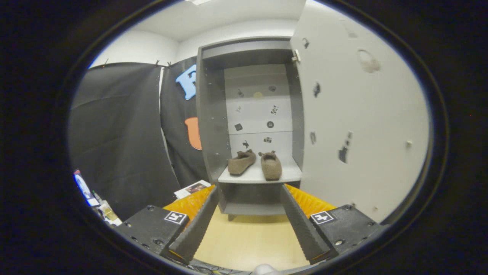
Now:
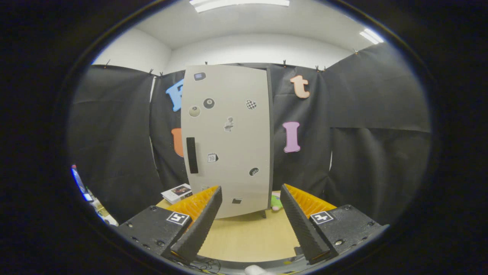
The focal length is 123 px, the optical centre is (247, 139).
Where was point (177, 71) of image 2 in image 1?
[186, 58]
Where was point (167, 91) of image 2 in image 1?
[177, 79]
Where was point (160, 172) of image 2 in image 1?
[176, 168]
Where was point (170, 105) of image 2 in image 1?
[182, 94]
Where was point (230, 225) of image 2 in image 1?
[256, 230]
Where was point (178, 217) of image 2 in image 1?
on the gripper
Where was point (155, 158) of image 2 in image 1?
[169, 153]
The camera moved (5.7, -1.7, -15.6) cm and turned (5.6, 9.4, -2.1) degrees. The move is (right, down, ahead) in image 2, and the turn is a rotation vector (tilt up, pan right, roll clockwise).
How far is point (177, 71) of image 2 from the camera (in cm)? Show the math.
In image 1: (186, 58)
Lens distortion: too large to triangulate
Estimated depth ≈ 101.5 cm
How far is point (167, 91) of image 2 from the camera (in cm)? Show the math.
In image 1: (177, 79)
Lens distortion: too large to triangulate
Estimated depth ≈ 101.3 cm
